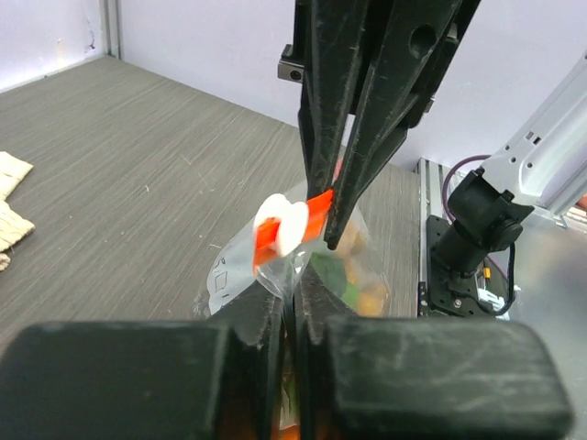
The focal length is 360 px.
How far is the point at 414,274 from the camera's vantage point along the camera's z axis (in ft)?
1.65

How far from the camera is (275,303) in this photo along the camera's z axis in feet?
0.31

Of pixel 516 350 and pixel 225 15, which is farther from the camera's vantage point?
pixel 225 15

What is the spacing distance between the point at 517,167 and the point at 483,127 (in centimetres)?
35.4

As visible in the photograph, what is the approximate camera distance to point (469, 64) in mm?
650

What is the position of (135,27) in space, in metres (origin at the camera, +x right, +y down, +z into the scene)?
(-0.340, -0.415, 0.763)

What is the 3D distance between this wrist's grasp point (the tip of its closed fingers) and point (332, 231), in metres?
0.02

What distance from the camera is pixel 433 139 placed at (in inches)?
29.47

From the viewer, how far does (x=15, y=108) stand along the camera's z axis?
548 millimetres

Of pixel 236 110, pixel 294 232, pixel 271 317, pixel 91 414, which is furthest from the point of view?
pixel 236 110

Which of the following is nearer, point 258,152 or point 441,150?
point 258,152

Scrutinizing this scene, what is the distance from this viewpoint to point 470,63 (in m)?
0.65

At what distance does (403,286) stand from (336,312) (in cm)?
42.2

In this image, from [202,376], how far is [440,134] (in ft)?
2.61

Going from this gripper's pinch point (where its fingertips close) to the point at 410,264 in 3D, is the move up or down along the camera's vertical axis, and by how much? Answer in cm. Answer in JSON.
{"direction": "down", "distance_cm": 4.5}

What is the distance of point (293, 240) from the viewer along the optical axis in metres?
0.11

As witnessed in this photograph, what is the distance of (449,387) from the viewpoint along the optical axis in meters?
0.03

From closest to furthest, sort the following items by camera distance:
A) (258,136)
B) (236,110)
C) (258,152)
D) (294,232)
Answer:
1. (294,232)
2. (258,152)
3. (258,136)
4. (236,110)

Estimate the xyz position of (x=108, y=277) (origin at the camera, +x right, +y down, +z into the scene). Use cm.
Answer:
(-19.7, 6.0, 38.0)

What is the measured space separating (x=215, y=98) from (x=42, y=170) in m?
0.37

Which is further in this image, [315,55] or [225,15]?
[225,15]

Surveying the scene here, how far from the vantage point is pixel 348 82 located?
0.12m

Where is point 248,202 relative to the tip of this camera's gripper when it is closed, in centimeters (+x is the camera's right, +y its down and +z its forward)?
(-6.5, -4.5, 37.8)

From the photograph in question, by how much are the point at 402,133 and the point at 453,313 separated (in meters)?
0.36

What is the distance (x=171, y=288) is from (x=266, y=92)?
0.53 m

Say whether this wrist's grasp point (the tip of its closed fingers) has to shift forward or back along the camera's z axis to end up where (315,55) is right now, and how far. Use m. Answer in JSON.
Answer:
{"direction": "back", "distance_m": 0.025}

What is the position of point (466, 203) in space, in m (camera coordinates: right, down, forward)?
(0.217, -0.023, 0.450)
